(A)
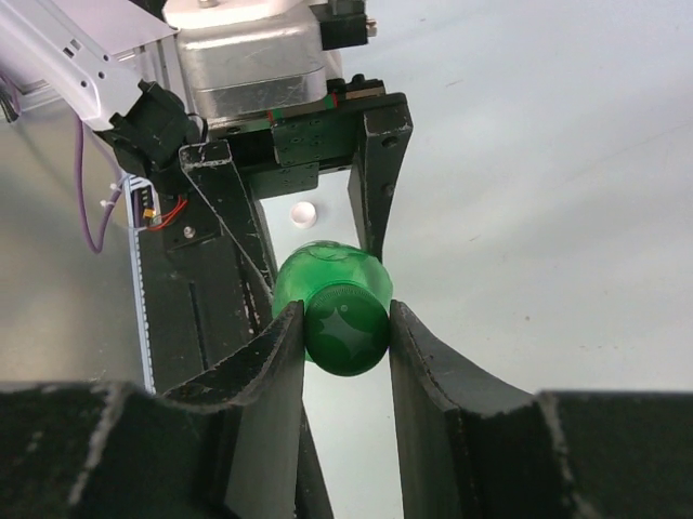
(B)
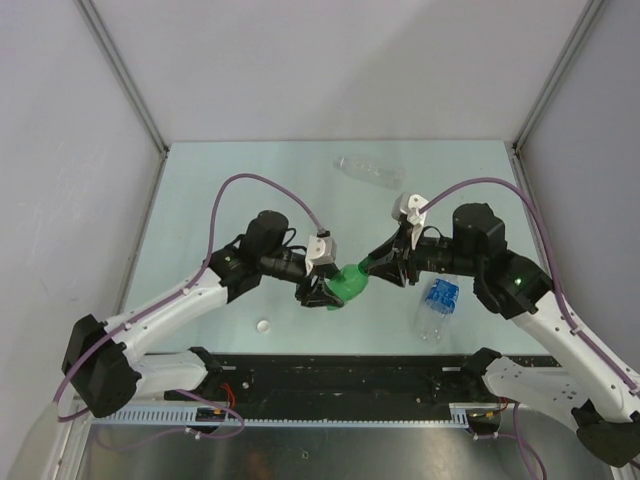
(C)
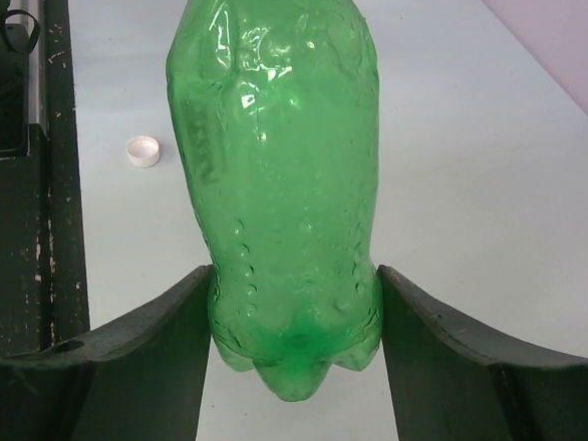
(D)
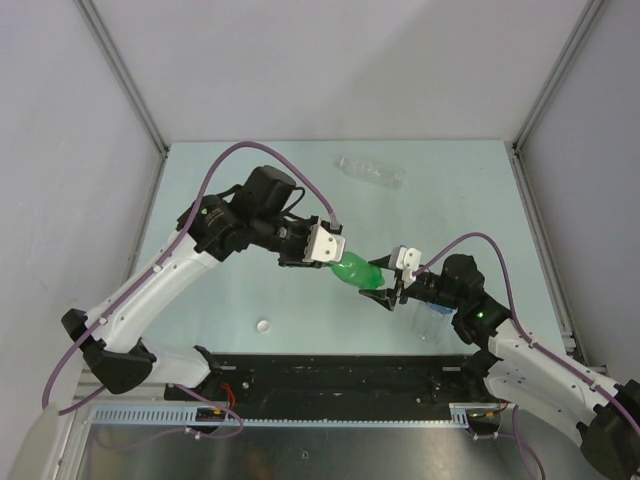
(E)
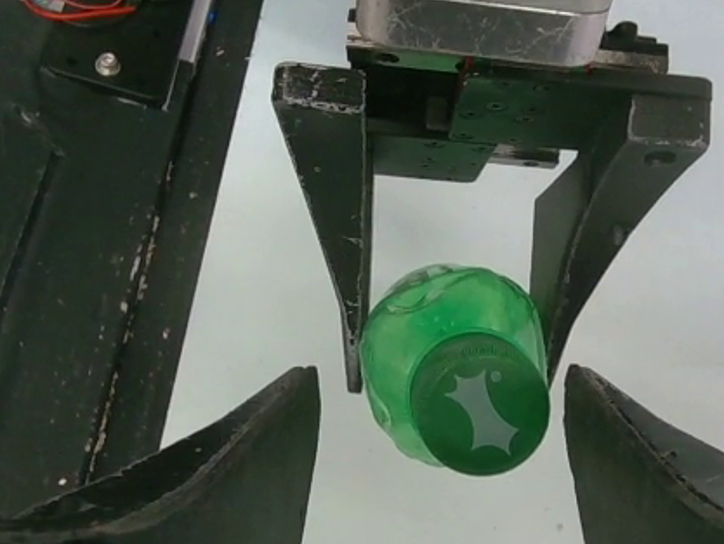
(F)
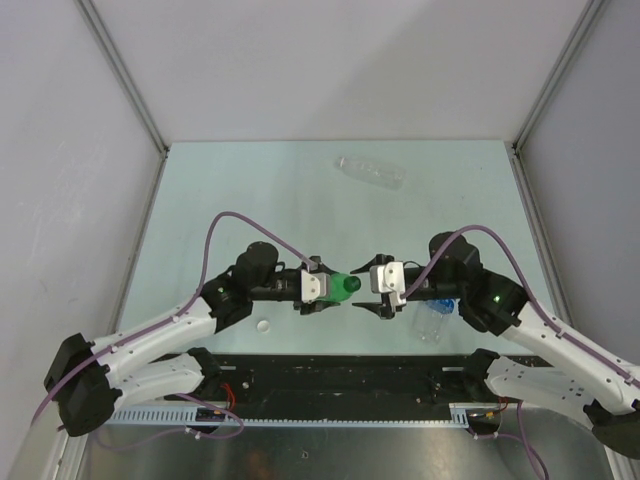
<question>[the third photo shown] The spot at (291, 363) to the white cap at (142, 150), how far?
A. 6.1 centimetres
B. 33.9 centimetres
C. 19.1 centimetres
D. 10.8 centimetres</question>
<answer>B</answer>
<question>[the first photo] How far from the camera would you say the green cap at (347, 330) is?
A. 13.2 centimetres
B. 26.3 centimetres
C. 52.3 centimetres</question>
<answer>A</answer>
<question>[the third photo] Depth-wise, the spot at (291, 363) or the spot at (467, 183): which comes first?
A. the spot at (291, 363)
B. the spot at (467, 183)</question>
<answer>A</answer>
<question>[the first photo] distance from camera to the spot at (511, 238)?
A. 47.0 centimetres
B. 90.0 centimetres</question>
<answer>A</answer>
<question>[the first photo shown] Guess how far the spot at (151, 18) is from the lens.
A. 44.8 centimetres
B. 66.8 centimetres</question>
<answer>B</answer>
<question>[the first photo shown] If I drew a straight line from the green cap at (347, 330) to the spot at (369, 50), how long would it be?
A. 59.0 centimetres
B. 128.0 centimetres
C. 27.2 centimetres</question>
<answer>A</answer>
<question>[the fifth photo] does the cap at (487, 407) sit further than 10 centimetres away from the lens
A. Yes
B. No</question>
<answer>A</answer>
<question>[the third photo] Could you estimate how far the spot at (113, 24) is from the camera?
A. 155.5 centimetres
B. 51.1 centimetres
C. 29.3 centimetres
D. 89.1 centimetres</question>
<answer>B</answer>
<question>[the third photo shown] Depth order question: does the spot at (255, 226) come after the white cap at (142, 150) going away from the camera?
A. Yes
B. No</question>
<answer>B</answer>
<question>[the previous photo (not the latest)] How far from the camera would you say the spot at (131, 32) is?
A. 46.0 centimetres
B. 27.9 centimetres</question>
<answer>A</answer>
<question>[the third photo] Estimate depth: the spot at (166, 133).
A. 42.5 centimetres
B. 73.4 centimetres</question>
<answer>A</answer>
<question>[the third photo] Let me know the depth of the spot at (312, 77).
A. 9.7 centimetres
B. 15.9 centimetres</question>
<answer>A</answer>
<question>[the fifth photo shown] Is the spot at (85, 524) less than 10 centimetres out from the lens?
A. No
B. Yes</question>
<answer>B</answer>
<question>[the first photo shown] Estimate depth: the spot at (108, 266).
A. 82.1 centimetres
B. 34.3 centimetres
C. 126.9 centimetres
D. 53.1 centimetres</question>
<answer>D</answer>
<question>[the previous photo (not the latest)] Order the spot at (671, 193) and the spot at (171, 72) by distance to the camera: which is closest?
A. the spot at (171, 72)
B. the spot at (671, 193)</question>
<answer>A</answer>
